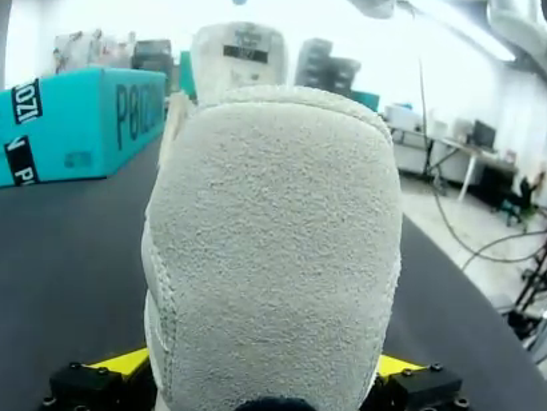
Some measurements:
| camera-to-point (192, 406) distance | 0.056 metres |
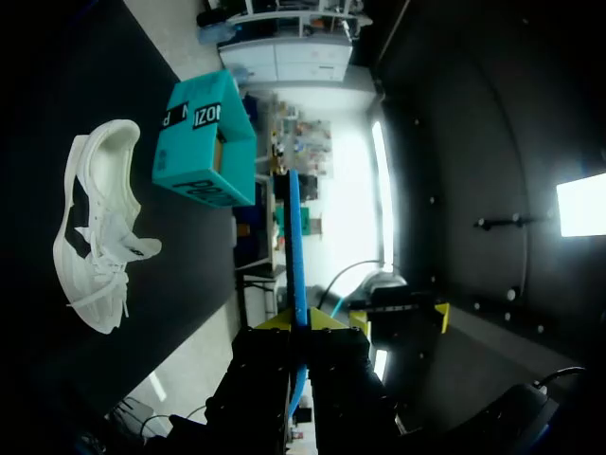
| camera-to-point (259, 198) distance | 2.727 metres |
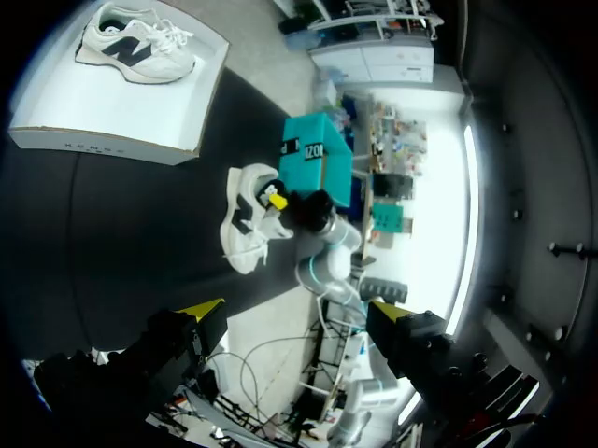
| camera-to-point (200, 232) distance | 0.417 metres |
